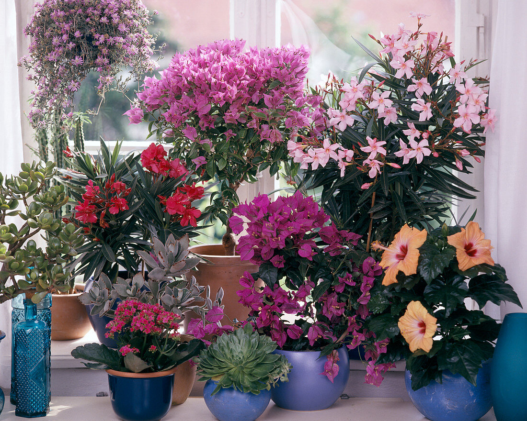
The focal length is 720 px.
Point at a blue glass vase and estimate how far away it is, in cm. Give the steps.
Position in the image: (31, 364)
Opposite edges: (30, 300), (32, 416)
Span in the image = √((32 - 30)² + (416 - 300)²) = 116 px
Actual span ≈ 26.2 cm
Depth = focal length · actual span / span in the image = 720 · 26.2 / 116 = 162.6 cm
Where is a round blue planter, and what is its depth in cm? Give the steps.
Position in the image: (310, 382)
Opposite edges: (272, 399), (349, 363)
Span in the image = √((349 - 272)² + (399 - 363)²) = 85 px
Actual span ≈ 19.1 cm
Depth = focal length · actual span / span in the image = 720 · 19.1 / 85 = 161.8 cm
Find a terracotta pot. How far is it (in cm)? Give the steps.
Position in the image: (222, 277)
Opposite edges: (206, 244), (242, 320)
Span in the image = √((242 - 206)² + (320 - 244)²) = 84 px
Actual span ≈ 21.1 cm
Depth = focal length · actual span / span in the image = 720 · 21.1 / 84 = 180.9 cm
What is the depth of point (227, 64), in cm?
170.0
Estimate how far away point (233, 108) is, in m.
1.68
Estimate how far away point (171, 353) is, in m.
1.59
